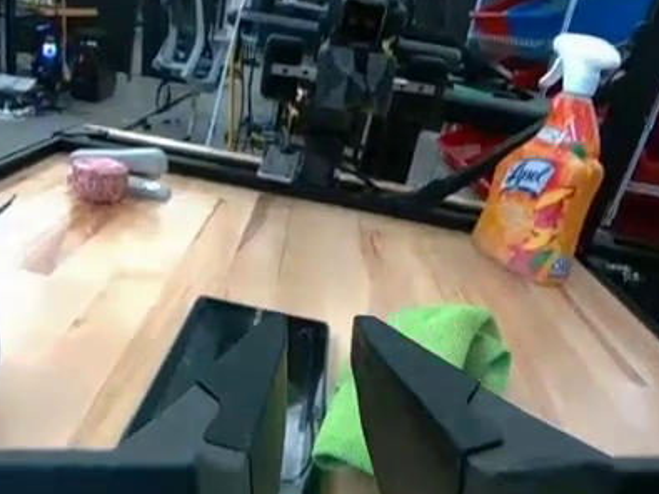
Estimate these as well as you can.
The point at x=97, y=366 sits 36 centimeters from the camera.
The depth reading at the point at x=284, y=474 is 31 centimeters.
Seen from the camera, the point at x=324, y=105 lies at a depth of 63 centimeters.
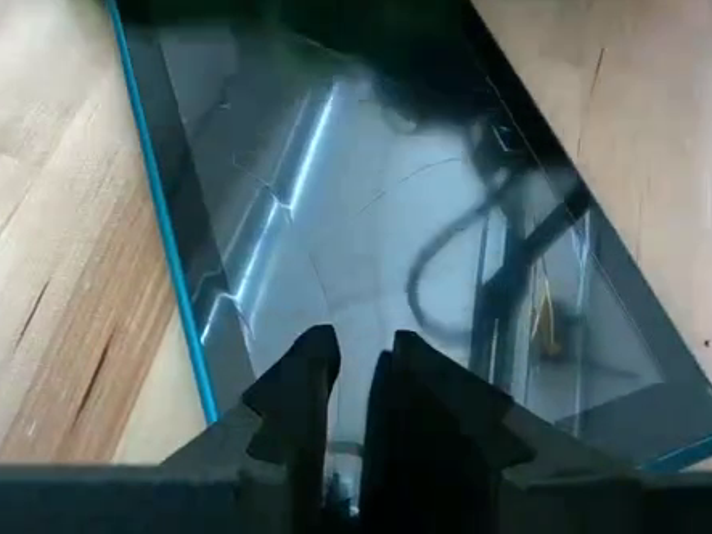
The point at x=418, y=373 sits 9 centimeters from the camera.
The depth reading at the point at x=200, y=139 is 13 centimeters.
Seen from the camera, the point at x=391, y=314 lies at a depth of 12 centimeters.
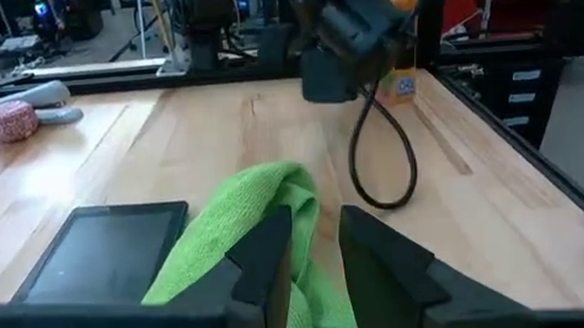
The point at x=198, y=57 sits 69 centimeters from the camera.
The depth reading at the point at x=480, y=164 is 43 centimeters.
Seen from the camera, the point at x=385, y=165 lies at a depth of 45 centimeters.
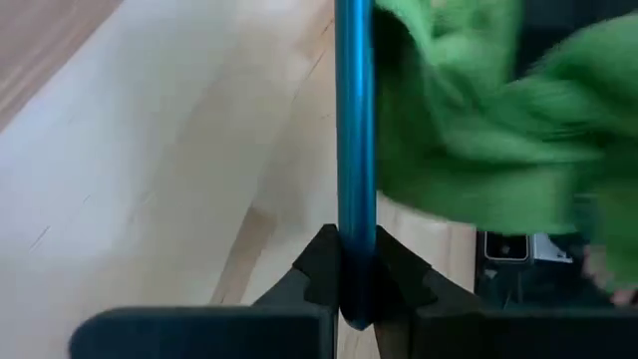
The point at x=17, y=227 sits 11 centimeters from the camera.
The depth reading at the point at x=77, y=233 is 13 centimeters.
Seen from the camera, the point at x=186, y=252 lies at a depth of 16 centimeters.
